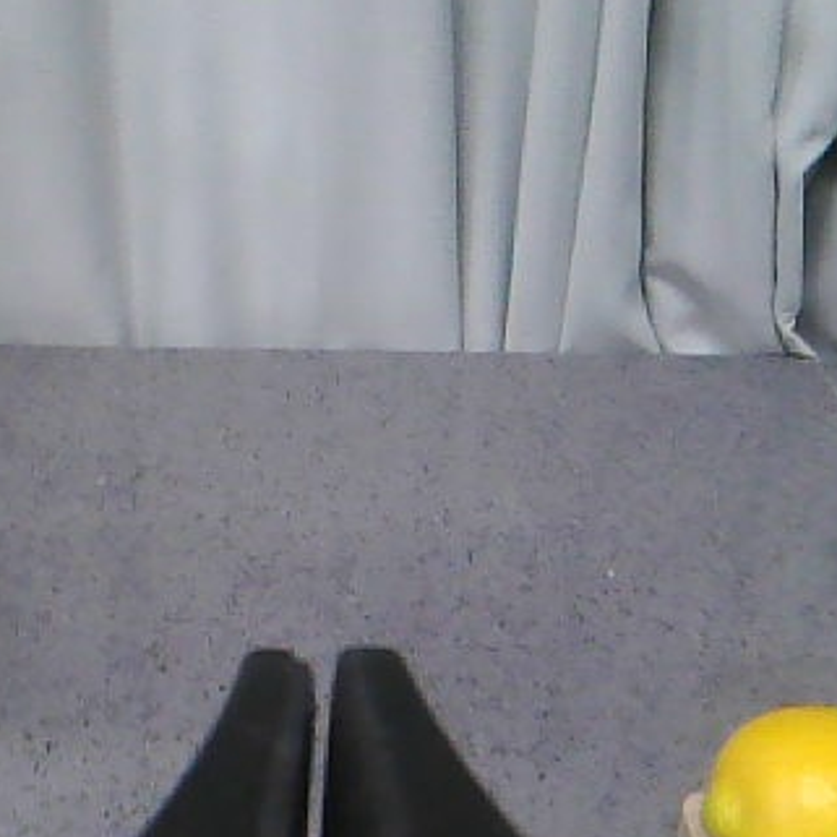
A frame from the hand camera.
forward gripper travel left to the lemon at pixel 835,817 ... 223 mm.
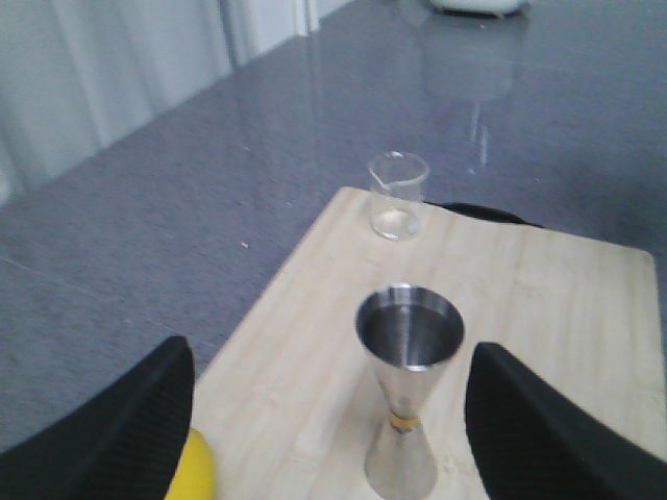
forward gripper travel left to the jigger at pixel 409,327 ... 107 mm.
